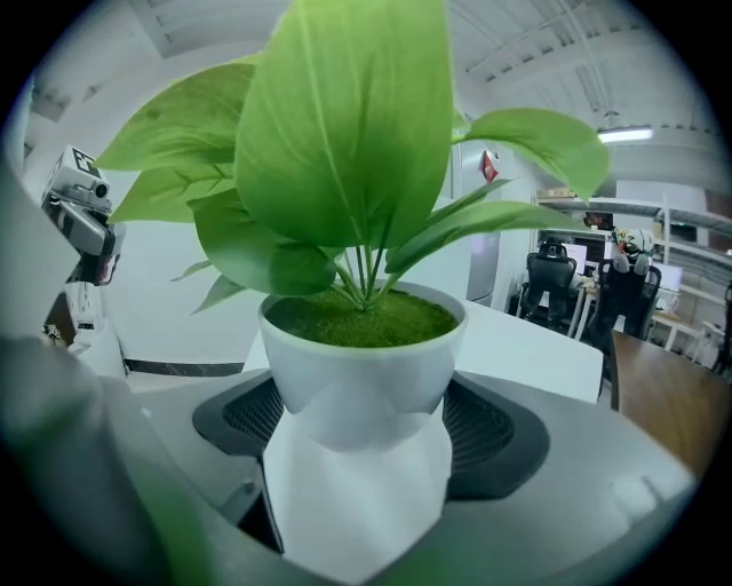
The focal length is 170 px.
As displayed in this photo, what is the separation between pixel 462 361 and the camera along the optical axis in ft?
0.698

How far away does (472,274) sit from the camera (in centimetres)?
75.5

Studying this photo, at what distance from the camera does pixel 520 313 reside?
170.5 cm

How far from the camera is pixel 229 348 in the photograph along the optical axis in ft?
3.111

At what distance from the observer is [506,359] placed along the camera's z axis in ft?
0.669

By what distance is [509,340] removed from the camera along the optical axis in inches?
9.99

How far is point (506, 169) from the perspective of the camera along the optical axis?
4.003 feet

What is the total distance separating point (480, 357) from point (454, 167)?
748mm

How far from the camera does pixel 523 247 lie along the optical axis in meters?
1.834

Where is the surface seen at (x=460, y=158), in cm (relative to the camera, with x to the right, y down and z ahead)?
(39.9, -54.2, 56.1)

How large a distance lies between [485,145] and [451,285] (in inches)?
36.24

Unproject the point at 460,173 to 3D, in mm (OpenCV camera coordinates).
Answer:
(395, -477, 579)

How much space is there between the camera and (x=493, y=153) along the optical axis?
1120 millimetres

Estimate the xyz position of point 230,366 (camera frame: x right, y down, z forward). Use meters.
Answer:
(-0.937, 0.543, 0.983)
